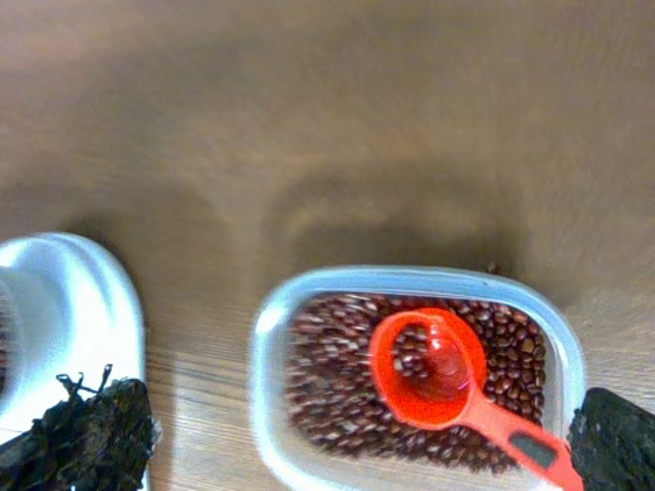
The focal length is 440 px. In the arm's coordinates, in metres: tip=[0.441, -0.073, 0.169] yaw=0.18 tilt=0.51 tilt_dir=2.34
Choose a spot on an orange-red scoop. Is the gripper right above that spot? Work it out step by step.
Orange-red scoop: at (437, 404)
Going straight down, the gripper lands at: (448, 310)
Error right in the image ≈ -0.005 m
Error up in the image ≈ -0.049 m
Image right, in the arm's axes = (cos(yaw), sin(yaw)) = (cos(0.18), sin(0.18)) = (0.984, 0.179)
Image up, in the arm's axes = (-sin(yaw), cos(yaw)) = (-0.179, 0.984)
Move = error right × image right + error up × image up = -0.005 × (0.984, 0.179) + (-0.049) × (-0.179, 0.984) = (0.004, -0.049) m
Target = tip + move = (0.441, -0.073) + (0.004, -0.049) = (0.445, -0.122) m
Distance to move = √(0.004² + (-0.049)²) = 0.049 m
Lined up (within 0.02 m)? 0.049 ≥ 0.02, so no
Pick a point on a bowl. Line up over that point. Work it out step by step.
Bowl: at (307, 469)
Going straight down, the gripper lands at: (448, 310)
Error right in the image ≈ -0.070 m
Error up in the image ≈ -0.086 m
Image right, in the arm's axes = (cos(yaw), sin(yaw)) = (cos(0.18), sin(0.18)) = (0.984, 0.179)
Image up, in the arm's axes = (-sin(yaw), cos(yaw)) = (-0.179, 0.984)
Move = error right × image right + error up × image up = -0.070 × (0.984, 0.179) + (-0.086) × (-0.179, 0.984) = (-0.053, -0.097) m
Target = tip + move = (0.441, -0.073) + (-0.053, -0.097) = (0.388, -0.170) m
Distance to move = √((-0.053)² + (-0.097)²) = 0.111 m
Already lined up (within 0.02 m)? 0.111 ≥ 0.02, so no
